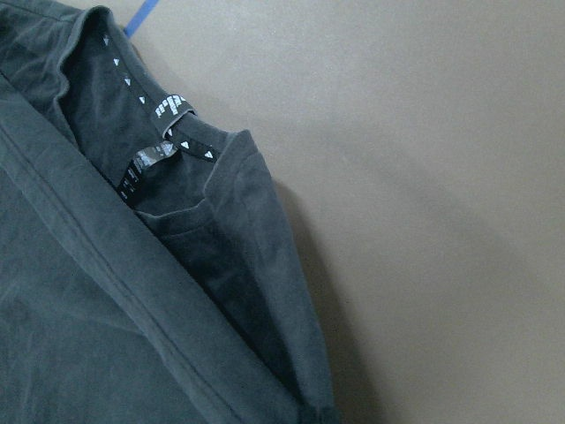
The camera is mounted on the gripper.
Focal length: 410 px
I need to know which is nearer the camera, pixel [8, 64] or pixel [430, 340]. pixel [430, 340]
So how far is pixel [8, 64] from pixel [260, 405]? 32.0 centimeters
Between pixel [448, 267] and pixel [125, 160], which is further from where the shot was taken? pixel [125, 160]
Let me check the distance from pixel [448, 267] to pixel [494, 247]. 2.6 centimeters
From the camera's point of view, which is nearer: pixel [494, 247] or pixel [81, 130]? pixel [494, 247]
